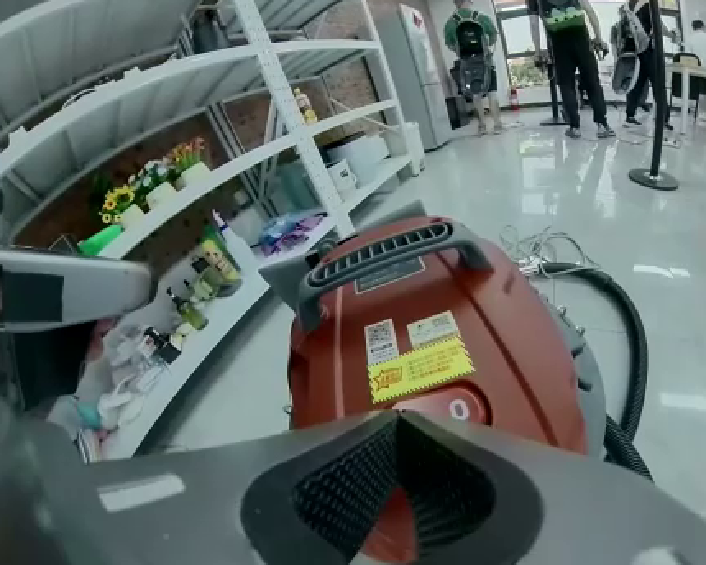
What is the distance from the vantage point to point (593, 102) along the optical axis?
4.021 ft

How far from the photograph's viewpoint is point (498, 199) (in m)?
1.080

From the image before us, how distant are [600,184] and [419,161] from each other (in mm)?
1322

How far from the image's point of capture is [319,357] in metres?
0.161

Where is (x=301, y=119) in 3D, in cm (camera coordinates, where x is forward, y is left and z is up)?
(101.7, 24.9, 71.9)

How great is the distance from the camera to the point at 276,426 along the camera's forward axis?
0.628 m

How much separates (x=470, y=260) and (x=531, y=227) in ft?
3.024

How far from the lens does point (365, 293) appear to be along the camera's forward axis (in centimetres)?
18.7

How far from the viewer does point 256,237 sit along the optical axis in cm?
157.4

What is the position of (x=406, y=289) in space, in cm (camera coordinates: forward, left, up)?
(17.3, -3.8, -0.5)

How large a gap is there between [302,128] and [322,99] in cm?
114.8

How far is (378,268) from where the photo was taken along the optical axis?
15.7cm

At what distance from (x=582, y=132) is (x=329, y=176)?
248.0cm

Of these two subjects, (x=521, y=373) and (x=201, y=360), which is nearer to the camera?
(x=521, y=373)

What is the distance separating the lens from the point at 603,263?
1.746 feet

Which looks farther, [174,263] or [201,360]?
[174,263]

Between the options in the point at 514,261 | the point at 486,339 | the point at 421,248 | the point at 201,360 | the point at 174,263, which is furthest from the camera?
the point at 174,263

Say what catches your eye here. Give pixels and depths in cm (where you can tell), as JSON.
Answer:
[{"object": "yellow label", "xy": [422, 368], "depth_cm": 12.8}, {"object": "round white-ringed button", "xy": [458, 411]}]
